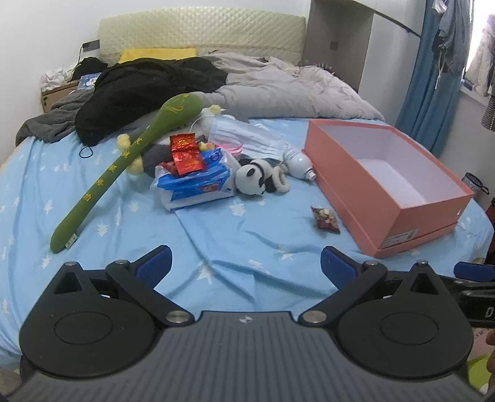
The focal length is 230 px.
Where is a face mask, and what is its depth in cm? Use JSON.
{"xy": [260, 143], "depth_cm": 52.6}
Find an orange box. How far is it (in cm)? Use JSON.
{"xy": [375, 201], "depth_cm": 32.7}
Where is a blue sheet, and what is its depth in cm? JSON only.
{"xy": [244, 253], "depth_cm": 34.8}
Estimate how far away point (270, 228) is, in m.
0.398
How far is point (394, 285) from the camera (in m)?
0.077
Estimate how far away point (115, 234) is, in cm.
34.4
